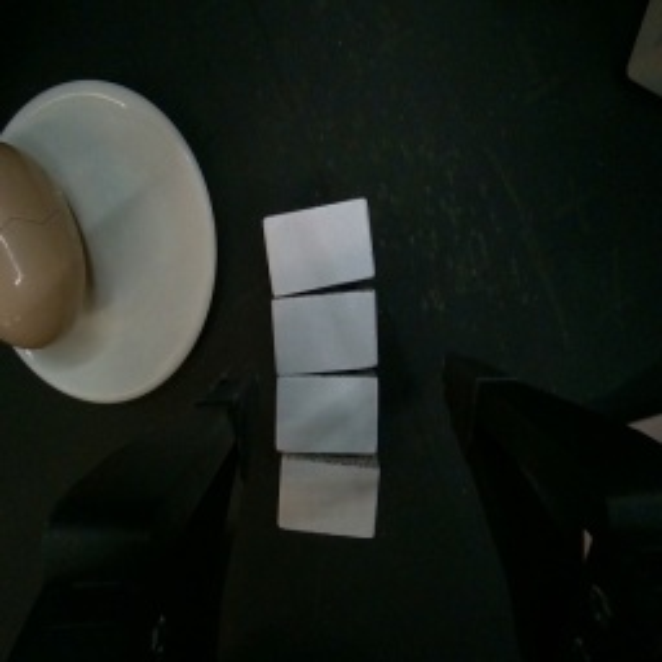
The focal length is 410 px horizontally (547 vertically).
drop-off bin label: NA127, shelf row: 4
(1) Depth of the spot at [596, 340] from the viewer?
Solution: Around 19.5 cm.
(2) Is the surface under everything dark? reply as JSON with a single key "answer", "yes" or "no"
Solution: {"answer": "yes"}
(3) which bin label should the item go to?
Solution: NA127
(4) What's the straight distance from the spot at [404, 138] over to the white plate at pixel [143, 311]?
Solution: Around 13.8 cm.
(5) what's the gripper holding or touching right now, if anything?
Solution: nothing
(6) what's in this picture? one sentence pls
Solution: A dim view of a dark surface with four white rectangular pieces in a row, a white plate at the left with a brown egg-shaped object on it, and dark gripper fingers at the bottom.
